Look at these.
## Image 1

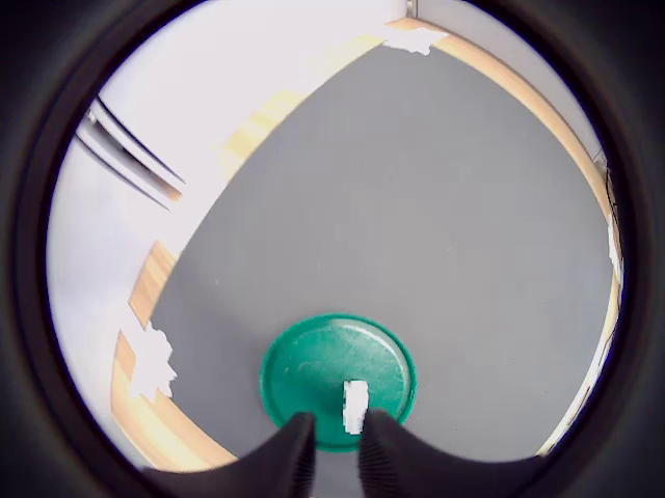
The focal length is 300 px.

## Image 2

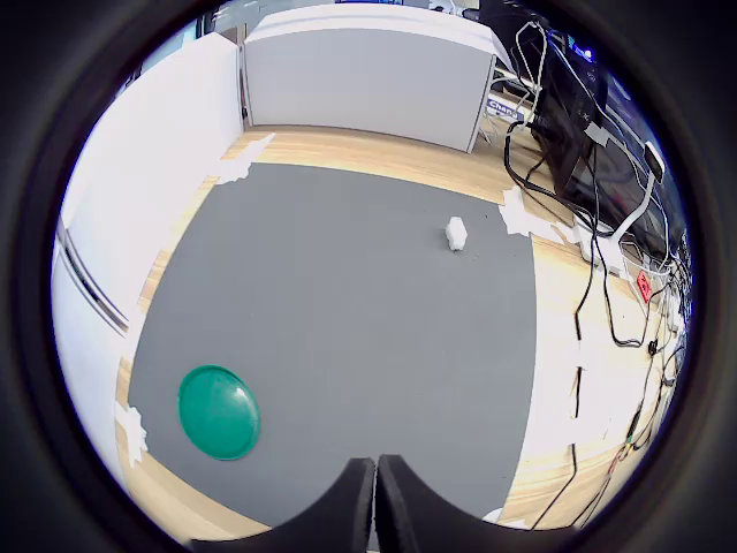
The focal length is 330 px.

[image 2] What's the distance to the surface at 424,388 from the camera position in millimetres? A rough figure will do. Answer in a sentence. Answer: The estimated depth of the surface at 424,388 from the camera is 247 millimetres.
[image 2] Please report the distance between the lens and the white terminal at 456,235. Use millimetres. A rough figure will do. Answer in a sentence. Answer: Looking through the camera, the white terminal at 456,235 is about 306 millimetres away.
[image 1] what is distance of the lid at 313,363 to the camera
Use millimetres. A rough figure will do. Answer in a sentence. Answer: The camera sees the lid at 313,363 at a depth of 149 millimetres.
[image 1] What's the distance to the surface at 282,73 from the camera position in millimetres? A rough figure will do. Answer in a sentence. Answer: Looking through the camera, the surface at 282,73 is about 175 millimetres away.
